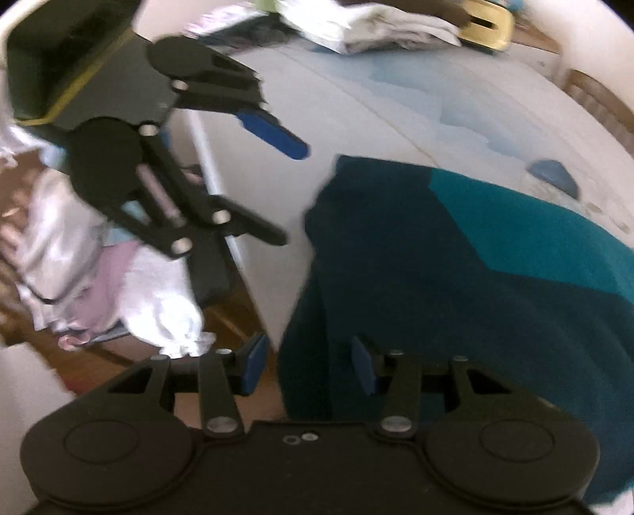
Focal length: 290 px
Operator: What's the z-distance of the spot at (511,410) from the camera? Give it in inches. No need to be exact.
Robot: 2 in
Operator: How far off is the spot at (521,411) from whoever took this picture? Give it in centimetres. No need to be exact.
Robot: 5 cm
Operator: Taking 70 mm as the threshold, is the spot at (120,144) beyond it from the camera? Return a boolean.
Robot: true
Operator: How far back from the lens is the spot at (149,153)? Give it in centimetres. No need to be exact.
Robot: 11 cm
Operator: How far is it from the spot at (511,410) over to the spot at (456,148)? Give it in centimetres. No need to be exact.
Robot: 34 cm
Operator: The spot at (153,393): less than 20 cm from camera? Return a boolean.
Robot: true
